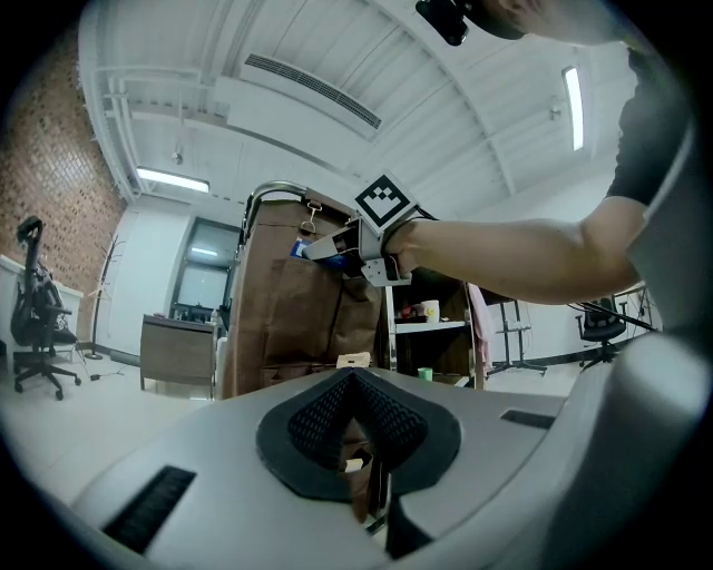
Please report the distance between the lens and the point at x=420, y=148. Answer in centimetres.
175.5 cm

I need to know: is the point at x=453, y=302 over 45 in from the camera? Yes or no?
No

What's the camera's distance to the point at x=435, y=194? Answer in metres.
2.561 m

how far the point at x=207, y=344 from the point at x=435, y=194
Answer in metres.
3.935 m

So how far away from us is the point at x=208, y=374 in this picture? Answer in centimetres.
141.3 cm

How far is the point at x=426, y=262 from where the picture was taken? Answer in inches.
8.7 in

